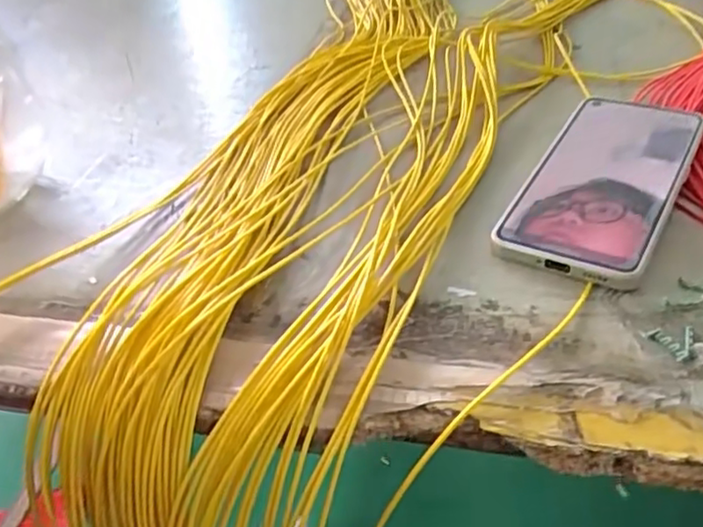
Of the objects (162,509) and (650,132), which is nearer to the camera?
(162,509)

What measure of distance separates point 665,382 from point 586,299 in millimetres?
56

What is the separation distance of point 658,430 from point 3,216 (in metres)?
0.36

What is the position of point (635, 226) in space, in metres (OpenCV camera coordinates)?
(0.141, -0.018, 0.325)

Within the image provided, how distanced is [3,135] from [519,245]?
0.29 m

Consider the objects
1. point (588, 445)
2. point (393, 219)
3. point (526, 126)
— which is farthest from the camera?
point (526, 126)

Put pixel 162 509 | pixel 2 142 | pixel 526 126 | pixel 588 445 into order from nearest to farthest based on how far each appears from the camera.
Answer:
1. pixel 588 445
2. pixel 162 509
3. pixel 2 142
4. pixel 526 126

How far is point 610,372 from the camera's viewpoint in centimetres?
27.8

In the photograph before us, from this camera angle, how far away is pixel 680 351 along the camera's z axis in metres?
0.28

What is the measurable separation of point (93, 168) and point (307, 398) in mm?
247

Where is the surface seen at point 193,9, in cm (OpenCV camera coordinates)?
(-26.6, -43.0, 115.9)

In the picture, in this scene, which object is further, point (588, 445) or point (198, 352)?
point (198, 352)

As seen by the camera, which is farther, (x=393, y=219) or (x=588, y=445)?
(x=393, y=219)

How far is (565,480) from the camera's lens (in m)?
1.03

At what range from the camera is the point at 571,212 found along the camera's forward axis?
34.4cm

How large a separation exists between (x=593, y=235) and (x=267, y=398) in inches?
7.03

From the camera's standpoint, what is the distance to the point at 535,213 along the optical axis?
0.35 metres

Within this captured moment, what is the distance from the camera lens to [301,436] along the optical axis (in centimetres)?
27.0

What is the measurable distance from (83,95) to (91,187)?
0.18 m

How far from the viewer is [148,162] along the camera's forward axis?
428 millimetres

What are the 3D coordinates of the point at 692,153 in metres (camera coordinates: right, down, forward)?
(0.194, -0.063, 0.376)

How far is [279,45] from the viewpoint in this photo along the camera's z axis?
117.4cm

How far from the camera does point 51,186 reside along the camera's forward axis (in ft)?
1.41
